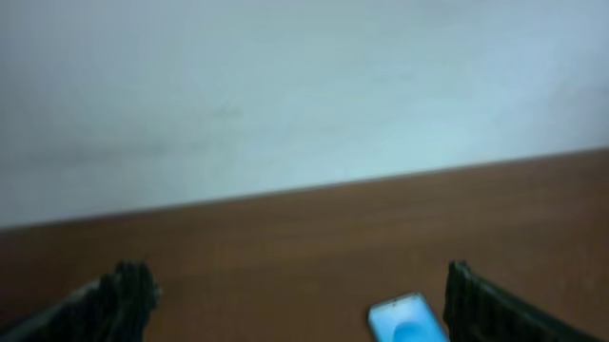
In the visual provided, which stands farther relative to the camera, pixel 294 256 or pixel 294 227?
pixel 294 227

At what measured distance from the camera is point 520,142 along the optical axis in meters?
0.57

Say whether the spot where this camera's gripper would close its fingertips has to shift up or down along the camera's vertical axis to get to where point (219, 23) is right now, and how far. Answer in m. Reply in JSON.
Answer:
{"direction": "up", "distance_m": 0.223}

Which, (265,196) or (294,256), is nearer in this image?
(294,256)

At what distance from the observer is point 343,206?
0.54m

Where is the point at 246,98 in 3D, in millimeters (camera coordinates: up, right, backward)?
(109, -86, -457)

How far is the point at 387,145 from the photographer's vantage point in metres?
0.54

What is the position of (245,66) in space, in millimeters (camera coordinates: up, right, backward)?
(145, -84, -428)

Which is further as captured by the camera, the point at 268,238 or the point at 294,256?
the point at 268,238

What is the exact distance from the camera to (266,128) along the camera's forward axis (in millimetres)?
493

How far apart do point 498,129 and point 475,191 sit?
118 mm

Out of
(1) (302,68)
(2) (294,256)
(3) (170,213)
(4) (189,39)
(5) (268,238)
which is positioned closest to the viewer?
(4) (189,39)

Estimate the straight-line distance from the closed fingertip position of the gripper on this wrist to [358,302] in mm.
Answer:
347

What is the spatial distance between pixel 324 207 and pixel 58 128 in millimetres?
428

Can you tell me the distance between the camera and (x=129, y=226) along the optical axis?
21.33 inches

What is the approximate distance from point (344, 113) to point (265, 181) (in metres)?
0.19

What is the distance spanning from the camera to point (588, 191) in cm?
52.9

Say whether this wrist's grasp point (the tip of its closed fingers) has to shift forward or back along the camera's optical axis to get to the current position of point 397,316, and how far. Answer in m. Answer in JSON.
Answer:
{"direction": "forward", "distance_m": 0.283}

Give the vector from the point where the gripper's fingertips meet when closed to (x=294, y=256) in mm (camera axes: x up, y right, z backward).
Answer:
(-96, -15, -374)

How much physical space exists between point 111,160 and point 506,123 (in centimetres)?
67.4

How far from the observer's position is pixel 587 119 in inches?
22.00

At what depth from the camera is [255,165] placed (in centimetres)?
53.4

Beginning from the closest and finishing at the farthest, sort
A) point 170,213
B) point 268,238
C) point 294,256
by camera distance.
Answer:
point 294,256 < point 268,238 < point 170,213

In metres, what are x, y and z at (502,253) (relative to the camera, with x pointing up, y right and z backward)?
(-0.119, 0.289, -0.447)

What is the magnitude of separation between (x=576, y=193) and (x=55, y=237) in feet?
2.98

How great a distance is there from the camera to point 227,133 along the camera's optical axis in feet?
1.60

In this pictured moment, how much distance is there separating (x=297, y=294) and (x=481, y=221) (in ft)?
1.04
